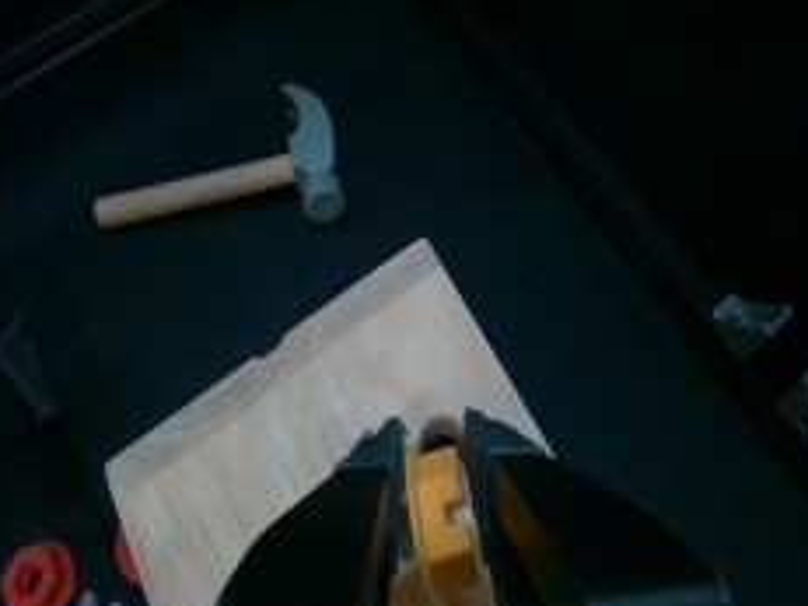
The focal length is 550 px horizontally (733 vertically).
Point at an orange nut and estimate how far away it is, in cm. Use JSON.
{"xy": [40, 579], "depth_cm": 28.4}
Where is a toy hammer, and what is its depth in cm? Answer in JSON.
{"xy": [309, 162], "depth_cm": 34.0}
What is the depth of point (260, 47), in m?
0.41
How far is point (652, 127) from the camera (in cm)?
32.0
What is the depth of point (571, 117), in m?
0.37
